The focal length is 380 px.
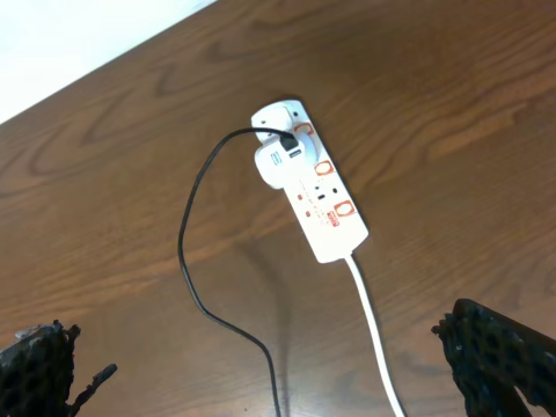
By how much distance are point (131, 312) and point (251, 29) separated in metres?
0.43

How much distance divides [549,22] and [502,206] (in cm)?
23.2

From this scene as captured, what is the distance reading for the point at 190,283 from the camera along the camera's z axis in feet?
1.54

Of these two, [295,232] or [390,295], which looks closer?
[390,295]

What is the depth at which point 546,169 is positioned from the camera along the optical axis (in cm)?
43.2

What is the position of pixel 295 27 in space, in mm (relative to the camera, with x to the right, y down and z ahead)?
(24, -251, 521)

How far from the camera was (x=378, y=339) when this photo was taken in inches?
16.63

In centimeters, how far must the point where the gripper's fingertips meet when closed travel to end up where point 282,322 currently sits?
36.8

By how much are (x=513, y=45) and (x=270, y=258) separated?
0.39m

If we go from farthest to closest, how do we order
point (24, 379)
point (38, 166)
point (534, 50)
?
point (38, 166) → point (534, 50) → point (24, 379)

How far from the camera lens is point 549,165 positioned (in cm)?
43.3

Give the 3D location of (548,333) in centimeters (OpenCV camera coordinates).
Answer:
(27.1, 12.5, 40.2)

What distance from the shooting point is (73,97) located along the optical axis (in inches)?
22.29

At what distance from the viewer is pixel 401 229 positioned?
0.45 meters

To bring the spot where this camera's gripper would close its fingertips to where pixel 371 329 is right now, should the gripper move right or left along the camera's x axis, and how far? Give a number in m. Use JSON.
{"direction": "right", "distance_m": 0.111}

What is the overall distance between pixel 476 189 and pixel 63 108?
593mm

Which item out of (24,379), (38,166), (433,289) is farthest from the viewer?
(38,166)

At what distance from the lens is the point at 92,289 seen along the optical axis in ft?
1.64

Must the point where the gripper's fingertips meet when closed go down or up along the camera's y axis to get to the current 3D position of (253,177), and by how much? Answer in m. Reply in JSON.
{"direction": "up", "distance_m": 0.074}

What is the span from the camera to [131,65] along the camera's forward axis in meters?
0.56

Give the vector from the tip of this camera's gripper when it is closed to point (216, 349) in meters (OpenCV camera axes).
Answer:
(-0.068, 0.137, 0.360)

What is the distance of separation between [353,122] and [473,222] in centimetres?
18.0

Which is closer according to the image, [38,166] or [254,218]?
[254,218]

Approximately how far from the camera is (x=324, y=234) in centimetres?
43.8

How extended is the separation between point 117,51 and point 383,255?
1.601 feet

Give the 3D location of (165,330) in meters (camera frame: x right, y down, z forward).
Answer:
(-0.145, 0.156, 0.470)
